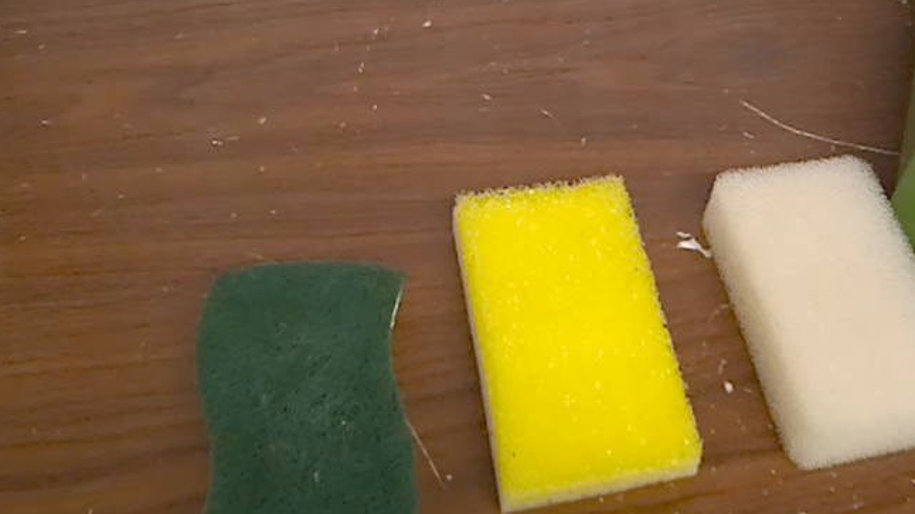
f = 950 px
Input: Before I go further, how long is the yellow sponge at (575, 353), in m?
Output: 0.111 meters
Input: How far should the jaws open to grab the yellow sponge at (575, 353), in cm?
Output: 6.8 centimeters
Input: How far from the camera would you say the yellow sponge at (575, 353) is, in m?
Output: 0.341 meters
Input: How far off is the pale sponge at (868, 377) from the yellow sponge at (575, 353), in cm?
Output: 10.6 centimeters
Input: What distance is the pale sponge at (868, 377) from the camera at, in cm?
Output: 34.4 centimeters
